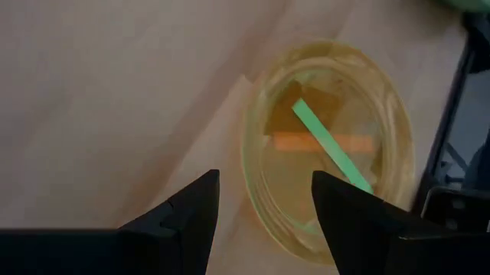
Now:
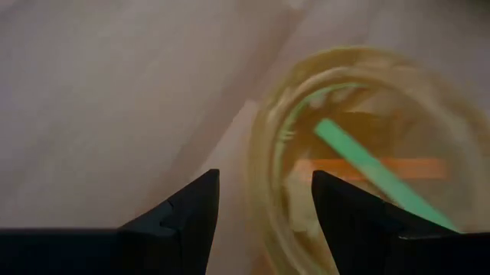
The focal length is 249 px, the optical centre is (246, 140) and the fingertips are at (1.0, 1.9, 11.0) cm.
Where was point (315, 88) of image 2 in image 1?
[297, 72]
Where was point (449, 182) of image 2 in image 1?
[373, 155]
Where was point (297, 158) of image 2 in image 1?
[275, 128]
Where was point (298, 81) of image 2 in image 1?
[289, 64]
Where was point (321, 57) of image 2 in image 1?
[306, 47]
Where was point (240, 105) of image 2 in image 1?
[235, 78]
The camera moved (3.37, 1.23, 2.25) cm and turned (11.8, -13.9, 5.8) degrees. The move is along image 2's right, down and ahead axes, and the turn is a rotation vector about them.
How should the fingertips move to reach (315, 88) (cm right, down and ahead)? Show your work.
Same point in image 1: (297, 72)
Lens distortion: small
With the camera's turn undone = (297, 72) rotated by (-11.8, 13.9, -5.8) degrees = (356, 114)
Parallax in x = 356 − 315 = 41 px
Pixels from centre = 356 − 246 = 110 px
Depth = (focal length × move right − pixels from centre × move ahead) ÷ parallax = (249 × 3.37 − 110 × 2.25) ÷ 41 = (839.13 − 247.5) ÷ 41 = 591.63 ÷ 41 = 14.4 cm
Right of the camera = (x − centre x) × depth ÷ focal length = (315 − 246) × 14.4 ÷ 249 = 4.0 cm
Down from the camera = (y − centre y) × depth ÷ focal length = (88 − 140) × 14.4 ÷ 249 = -3.0 cm
From the fingertips = (right, down, depth) − fingertips = (4.0, -3.0, 14.4) − (1.0, 1.9, 11.0) = (3.0, -4.9, 3.4) cm
If I closed now, would that point be between the fingertips? no
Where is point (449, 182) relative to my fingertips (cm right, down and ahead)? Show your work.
Same point in image 1: (373, 155)
Lens distortion: small
With the camera's turn undone = (373, 155) rotated by (-11.8, 13.9, -5.8) degrees = (472, 196)
Parallax in x = 472 − 449 = 23 px
Pixels from centre = 472 − 246 = 226 px
Depth = (focal length × move right − pixels from centre × move ahead) ÷ parallax = (249 × 3.37 − 226 × 2.25) ÷ 23 = (839.13 − 508.5) ÷ 23 = 330.63 ÷ 23 = 14.4 cm
Right of the camera ≈ 11.9 cm
Down from the camera ≈ 2.5 cm
From the fingertips = (right, down, depth) − fingertips = (11.9, 2.5, 14.4) − (1.0, 1.9, 11.0) = (10.9, 0.6, 3.4) cm
If I closed now, would that point be between the fingertips? no
